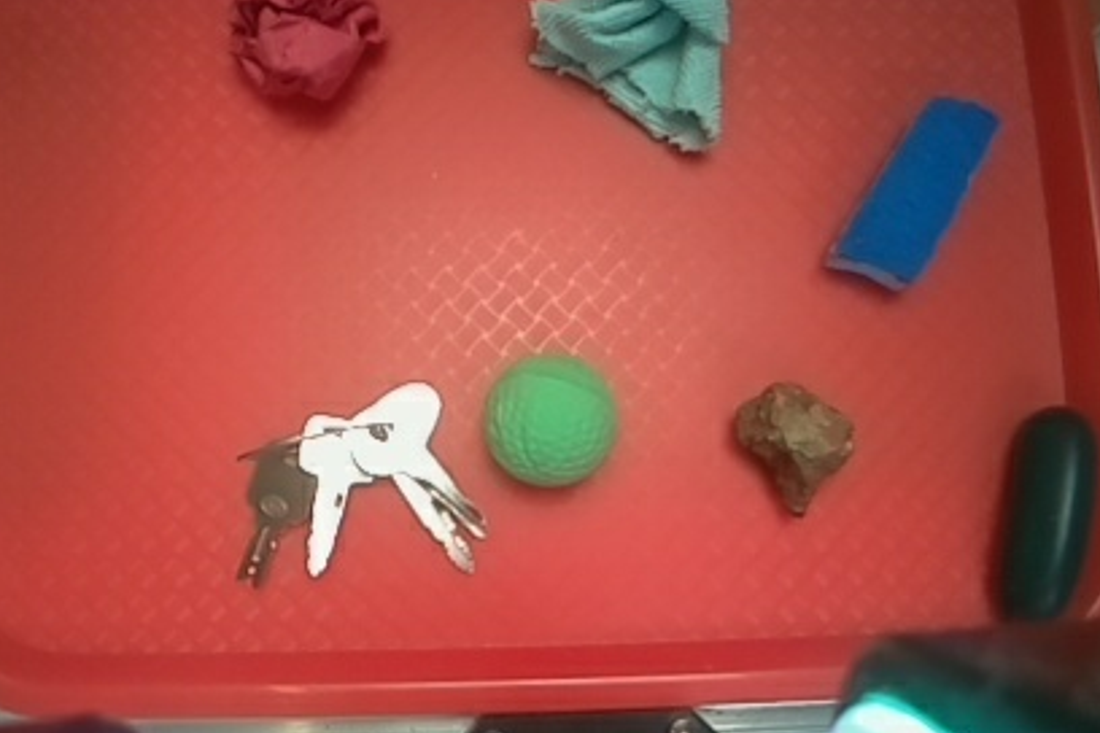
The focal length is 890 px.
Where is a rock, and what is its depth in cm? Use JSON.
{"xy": [796, 443], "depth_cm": 27.5}
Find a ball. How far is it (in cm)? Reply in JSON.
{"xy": [554, 419], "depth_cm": 25.8}
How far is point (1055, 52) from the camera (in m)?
0.296
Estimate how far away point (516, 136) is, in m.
0.299
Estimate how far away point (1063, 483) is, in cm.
27.6
